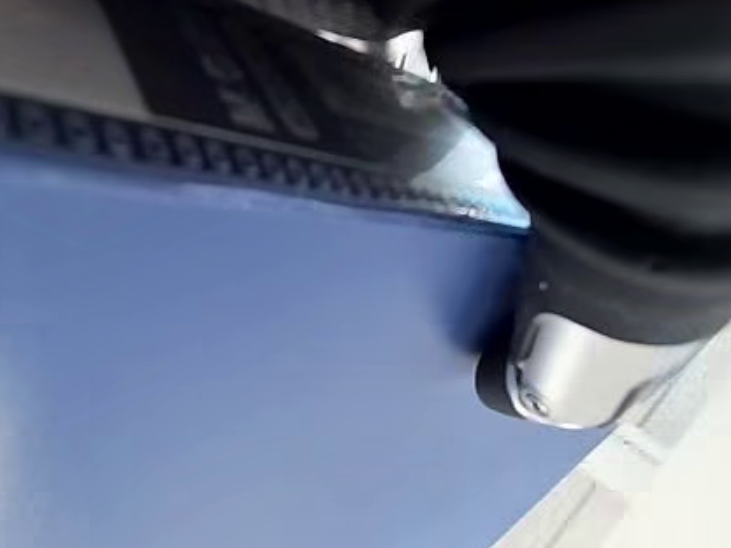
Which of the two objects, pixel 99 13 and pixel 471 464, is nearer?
pixel 99 13

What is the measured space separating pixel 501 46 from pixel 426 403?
0.189ft

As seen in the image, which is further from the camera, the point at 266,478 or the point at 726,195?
the point at 266,478

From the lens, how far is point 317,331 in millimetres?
69

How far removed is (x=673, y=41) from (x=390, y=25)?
0.033 metres

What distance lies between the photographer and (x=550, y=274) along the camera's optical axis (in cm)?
7.3

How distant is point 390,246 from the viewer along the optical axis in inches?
2.63

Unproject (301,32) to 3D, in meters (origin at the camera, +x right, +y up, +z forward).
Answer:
(-0.010, 0.037, 0.085)

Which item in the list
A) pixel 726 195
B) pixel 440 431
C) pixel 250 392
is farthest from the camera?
pixel 440 431

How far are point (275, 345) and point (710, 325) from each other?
0.054 metres

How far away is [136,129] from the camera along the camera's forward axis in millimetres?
52

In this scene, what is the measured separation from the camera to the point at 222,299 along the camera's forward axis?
60 mm

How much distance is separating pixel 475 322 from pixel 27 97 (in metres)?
0.064

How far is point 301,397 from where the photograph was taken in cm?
7.6

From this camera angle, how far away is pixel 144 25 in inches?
2.61

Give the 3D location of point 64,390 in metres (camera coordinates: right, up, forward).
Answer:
(-0.034, -0.013, 0.058)

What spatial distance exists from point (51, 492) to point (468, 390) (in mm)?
67

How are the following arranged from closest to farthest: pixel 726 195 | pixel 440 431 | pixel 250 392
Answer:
pixel 726 195
pixel 250 392
pixel 440 431

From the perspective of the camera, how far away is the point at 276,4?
3.16 inches

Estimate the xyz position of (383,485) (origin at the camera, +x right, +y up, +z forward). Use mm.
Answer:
(4, -42, 102)

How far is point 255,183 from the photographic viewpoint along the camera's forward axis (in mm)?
56

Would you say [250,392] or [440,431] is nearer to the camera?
[250,392]
